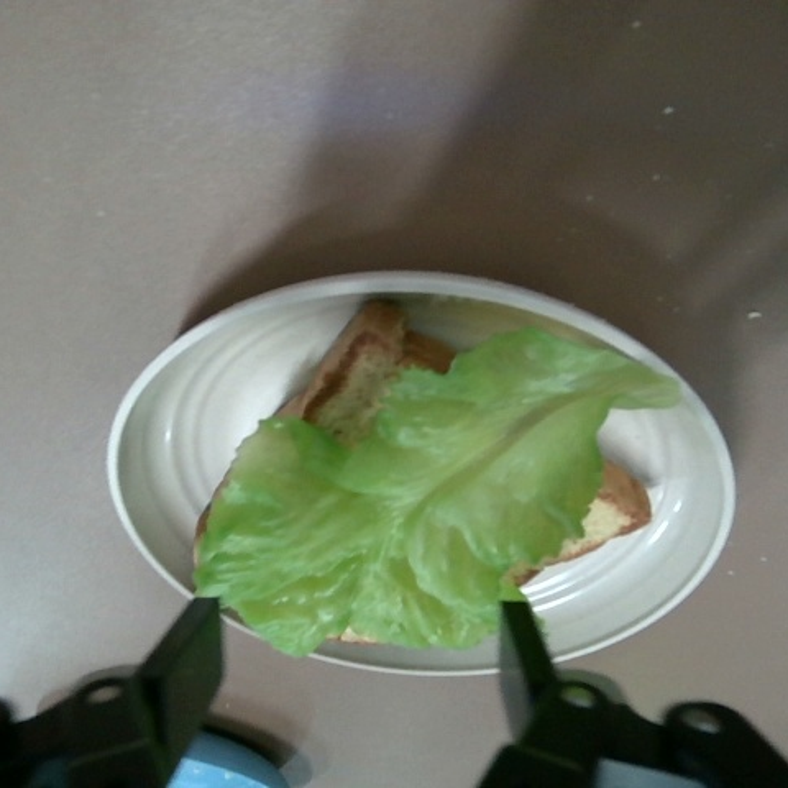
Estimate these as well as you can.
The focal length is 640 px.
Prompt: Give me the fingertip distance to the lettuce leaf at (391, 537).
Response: Looks like 2.5 centimeters.

